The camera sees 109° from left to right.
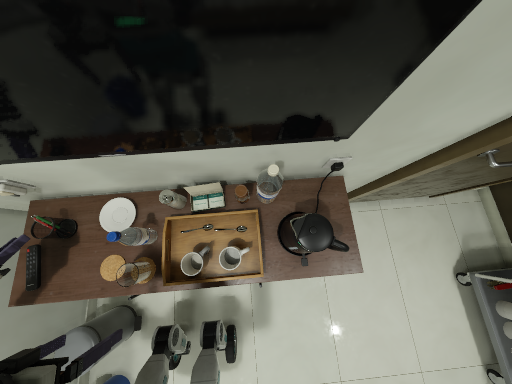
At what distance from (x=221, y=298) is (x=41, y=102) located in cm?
153.9

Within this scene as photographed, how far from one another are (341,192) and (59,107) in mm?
874

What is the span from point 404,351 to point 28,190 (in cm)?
242.0

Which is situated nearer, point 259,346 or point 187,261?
point 187,261

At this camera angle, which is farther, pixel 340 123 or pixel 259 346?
pixel 259 346

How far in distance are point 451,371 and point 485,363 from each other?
27.1 centimetres

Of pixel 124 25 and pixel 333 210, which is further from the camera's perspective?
pixel 333 210

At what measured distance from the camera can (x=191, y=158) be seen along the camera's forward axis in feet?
1.846

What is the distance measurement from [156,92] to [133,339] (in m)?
1.852

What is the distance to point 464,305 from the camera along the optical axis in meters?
1.442

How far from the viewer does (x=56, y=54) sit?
16.9 centimetres

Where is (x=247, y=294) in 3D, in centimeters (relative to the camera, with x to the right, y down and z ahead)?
(-6.7, 81.1, 144.3)

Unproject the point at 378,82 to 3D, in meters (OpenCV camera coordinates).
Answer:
(0.159, -0.142, 0.236)

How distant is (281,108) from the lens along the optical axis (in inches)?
10.58

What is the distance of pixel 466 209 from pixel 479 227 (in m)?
0.173

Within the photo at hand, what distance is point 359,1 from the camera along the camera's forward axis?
0.150m

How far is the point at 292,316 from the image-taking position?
4.626 feet

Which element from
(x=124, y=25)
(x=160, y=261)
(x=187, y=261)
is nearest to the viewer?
(x=124, y=25)

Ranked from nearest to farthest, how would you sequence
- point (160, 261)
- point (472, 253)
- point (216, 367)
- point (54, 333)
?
1. point (160, 261)
2. point (216, 367)
3. point (54, 333)
4. point (472, 253)

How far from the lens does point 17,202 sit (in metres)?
0.854

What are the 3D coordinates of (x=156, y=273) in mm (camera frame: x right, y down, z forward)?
(-401, 328, 734)

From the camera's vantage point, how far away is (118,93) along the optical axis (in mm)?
218

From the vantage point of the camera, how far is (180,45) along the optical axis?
17.1cm
